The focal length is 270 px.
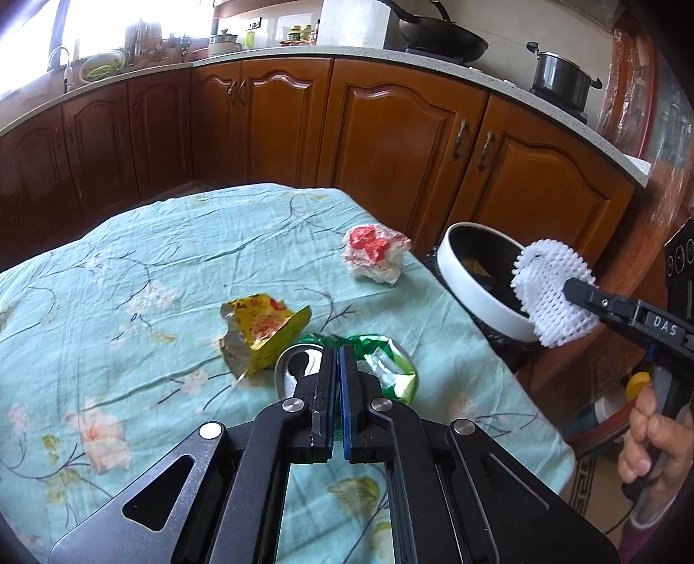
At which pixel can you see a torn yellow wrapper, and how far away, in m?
(260, 339), 0.168 m

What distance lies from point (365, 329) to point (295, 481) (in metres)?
0.139

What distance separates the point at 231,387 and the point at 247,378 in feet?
0.046

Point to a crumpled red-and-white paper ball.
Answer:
[375,254]

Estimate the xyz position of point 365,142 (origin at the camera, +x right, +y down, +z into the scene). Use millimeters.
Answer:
(91, -417, 703)

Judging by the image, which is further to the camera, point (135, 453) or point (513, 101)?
point (513, 101)

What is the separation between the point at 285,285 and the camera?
0.255 m

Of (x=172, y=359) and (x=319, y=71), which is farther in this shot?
(x=319, y=71)

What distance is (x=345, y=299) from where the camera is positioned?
25.0 cm

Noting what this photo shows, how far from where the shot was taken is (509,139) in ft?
1.546

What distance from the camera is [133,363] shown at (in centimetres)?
16.5

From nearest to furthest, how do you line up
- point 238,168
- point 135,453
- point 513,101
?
point 135,453, point 513,101, point 238,168

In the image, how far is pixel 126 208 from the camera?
3.460 feet

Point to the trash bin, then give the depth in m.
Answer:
(469, 286), 0.253 m

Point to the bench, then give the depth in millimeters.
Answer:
(130, 269), 236 millimeters

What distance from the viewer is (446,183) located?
0.631 metres

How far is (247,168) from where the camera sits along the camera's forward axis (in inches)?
41.28

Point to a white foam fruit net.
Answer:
[549, 291]

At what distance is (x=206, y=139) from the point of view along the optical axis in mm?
1104

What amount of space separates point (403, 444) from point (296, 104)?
958 mm

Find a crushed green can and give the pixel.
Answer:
[382, 365]

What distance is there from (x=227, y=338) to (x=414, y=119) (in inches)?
26.97

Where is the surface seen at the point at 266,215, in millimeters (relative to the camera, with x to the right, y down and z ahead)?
(-91, -94, 345)
